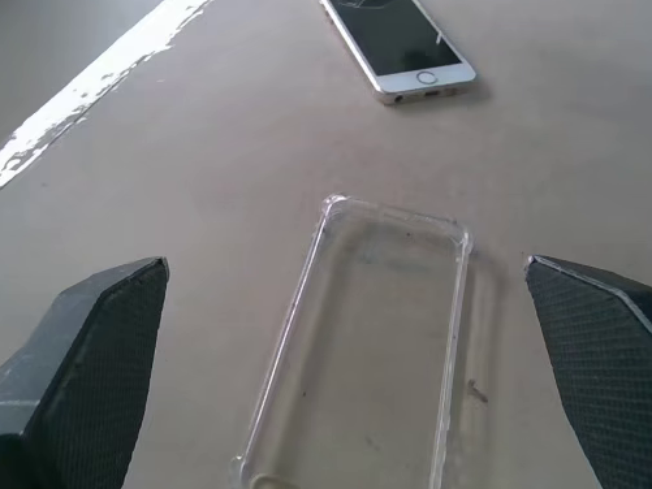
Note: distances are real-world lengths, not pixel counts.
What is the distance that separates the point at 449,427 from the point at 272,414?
0.175 ft

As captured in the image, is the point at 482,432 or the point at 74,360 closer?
the point at 74,360

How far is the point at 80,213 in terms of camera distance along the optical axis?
0.192 metres

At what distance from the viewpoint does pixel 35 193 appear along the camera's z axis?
7.73 inches

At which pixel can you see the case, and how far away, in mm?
[359, 373], 163 mm

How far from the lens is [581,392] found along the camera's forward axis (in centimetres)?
8.6

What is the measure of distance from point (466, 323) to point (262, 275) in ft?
0.237

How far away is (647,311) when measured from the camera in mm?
73

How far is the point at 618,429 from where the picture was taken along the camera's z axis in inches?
2.97

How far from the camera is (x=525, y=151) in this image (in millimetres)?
232

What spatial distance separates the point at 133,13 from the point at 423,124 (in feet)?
0.564

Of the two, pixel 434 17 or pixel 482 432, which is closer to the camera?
pixel 482 432

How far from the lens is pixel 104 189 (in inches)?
7.87

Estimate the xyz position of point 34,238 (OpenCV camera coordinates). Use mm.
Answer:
(-108, -2, 184)

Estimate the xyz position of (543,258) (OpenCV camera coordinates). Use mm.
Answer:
(42, 3, 102)

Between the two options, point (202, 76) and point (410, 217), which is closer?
point (410, 217)

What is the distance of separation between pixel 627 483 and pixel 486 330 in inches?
4.05

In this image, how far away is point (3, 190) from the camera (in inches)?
7.74
